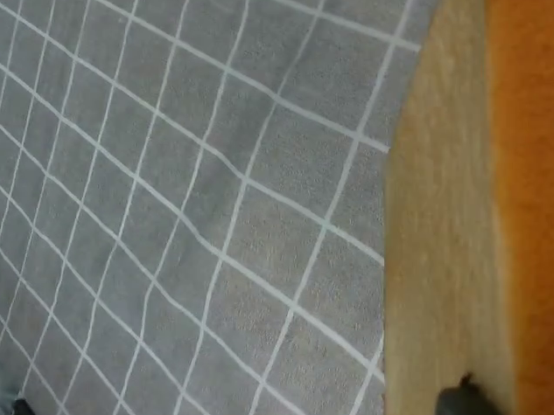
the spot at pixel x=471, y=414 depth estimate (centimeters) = 10
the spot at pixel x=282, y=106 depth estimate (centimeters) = 36
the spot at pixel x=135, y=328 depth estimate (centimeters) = 44
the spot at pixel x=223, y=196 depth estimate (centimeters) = 38
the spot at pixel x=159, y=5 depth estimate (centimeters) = 44
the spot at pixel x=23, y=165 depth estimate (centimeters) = 55
